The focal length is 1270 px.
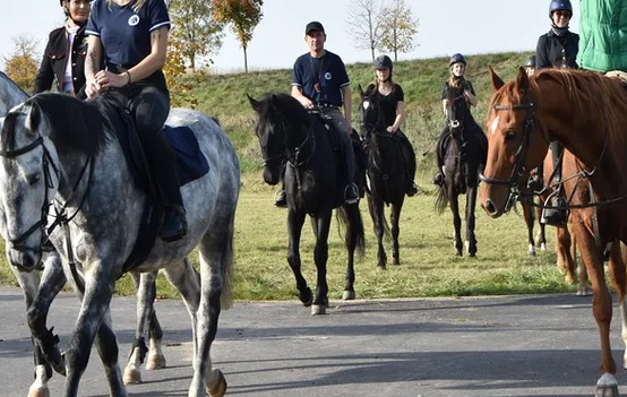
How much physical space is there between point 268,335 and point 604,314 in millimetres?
4383

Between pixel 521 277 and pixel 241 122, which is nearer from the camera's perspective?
pixel 521 277

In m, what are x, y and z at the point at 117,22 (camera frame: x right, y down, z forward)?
(-1.34, -1.21, 8.69)

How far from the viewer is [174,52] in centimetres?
2776

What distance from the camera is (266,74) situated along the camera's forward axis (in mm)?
78809

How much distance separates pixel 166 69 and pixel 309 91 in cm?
1189

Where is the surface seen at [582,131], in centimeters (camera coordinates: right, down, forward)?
(187, -46, 874)

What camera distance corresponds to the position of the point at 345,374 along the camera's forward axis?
10.1 metres

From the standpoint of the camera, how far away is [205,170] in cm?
893

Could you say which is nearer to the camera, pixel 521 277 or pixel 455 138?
pixel 521 277

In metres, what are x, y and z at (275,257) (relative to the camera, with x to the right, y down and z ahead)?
(-0.61, 0.95, 20.61)

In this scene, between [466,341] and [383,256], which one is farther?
[383,256]

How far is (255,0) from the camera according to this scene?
7847 cm

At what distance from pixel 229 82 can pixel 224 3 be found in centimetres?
585

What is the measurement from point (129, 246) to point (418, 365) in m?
3.19

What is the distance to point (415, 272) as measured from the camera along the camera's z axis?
59.1ft

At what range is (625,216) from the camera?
8.93 metres

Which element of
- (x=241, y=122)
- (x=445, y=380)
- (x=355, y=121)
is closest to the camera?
(x=445, y=380)

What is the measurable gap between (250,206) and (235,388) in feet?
89.5

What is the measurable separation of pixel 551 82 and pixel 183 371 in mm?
4079

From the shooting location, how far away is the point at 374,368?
409 inches

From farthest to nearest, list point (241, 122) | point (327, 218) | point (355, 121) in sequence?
point (241, 122), point (355, 121), point (327, 218)

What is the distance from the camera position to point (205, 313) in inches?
358
